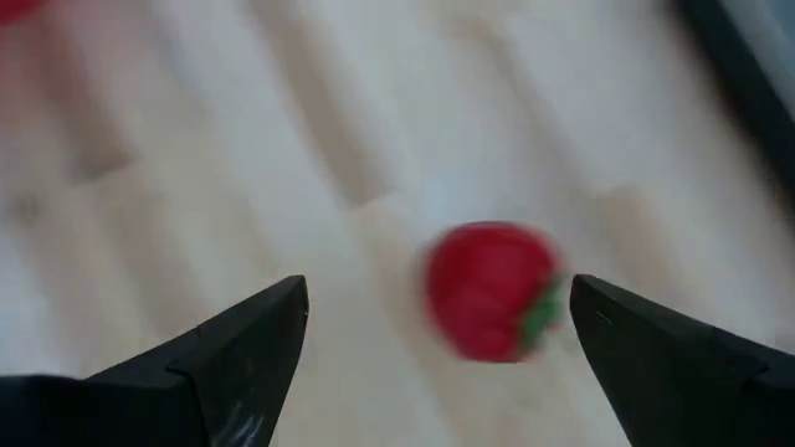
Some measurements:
How far away from the fingertips is the red tomato near (x=492, y=272) in millimeters? Number only.
62

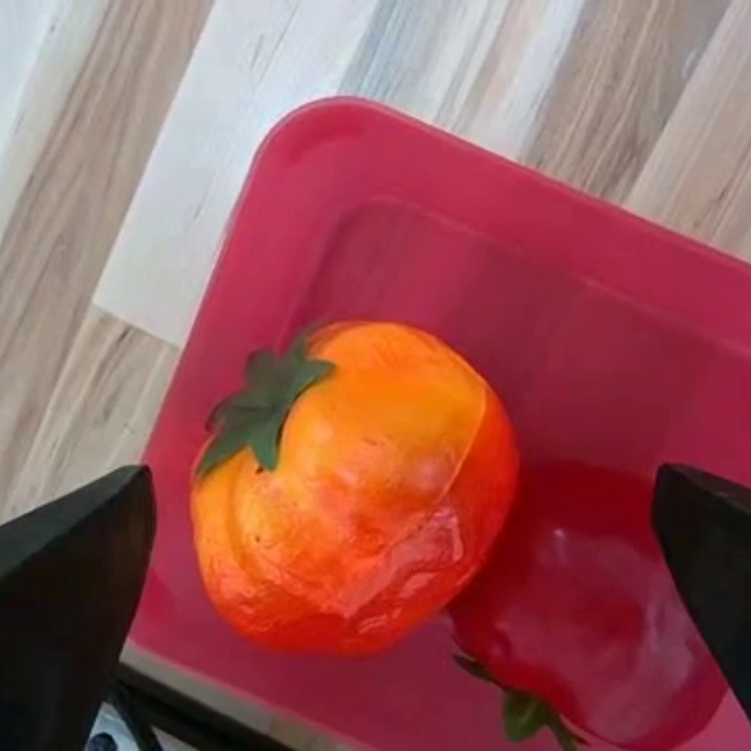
How far away from the fingertips is the orange tomato in millimeters? Number only.
23

